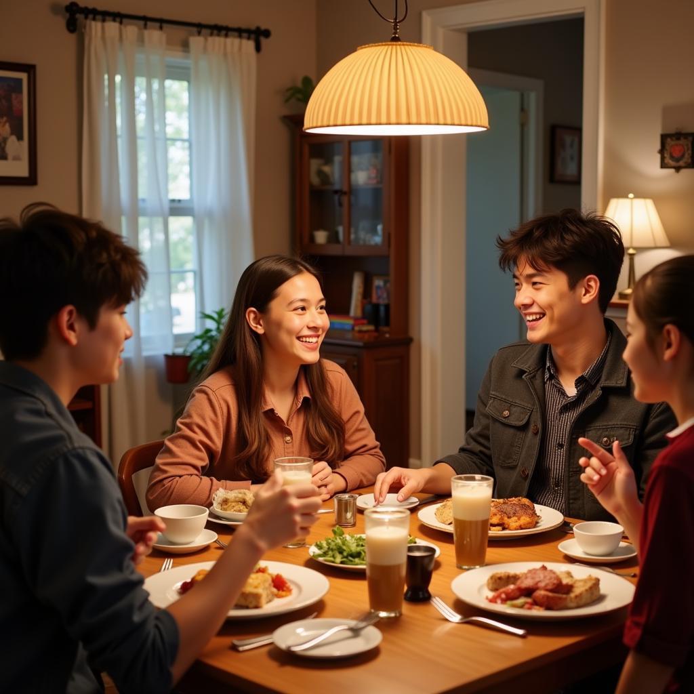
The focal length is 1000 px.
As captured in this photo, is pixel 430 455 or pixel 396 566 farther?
pixel 430 455

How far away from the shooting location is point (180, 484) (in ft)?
7.55

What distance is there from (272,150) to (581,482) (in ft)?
11.9

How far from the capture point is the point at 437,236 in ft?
16.9

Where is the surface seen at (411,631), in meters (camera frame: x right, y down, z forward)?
(0.10, 0.45, 1.58)

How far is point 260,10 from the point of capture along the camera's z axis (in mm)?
5387

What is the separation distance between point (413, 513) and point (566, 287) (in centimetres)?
66

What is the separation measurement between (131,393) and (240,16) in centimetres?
209

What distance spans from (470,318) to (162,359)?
275 centimetres

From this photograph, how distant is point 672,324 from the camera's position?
147 cm

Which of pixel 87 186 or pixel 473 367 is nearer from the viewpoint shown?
pixel 87 186

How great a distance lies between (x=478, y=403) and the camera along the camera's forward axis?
2.59m

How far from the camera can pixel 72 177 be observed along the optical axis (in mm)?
4668

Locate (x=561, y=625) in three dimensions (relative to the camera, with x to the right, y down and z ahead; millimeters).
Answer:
(344, 446, 1595)

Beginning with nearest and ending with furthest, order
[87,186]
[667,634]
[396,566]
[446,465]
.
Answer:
[667,634], [396,566], [446,465], [87,186]

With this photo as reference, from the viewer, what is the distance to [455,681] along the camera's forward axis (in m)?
1.39

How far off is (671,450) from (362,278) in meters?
4.00

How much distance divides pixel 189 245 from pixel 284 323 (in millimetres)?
2747

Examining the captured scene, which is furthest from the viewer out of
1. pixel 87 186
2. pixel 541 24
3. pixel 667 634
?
pixel 541 24

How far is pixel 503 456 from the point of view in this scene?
246 cm

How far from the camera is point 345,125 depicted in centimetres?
211

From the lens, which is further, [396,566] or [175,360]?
[175,360]

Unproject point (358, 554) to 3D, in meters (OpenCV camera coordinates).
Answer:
(0.02, 0.39, 1.86)
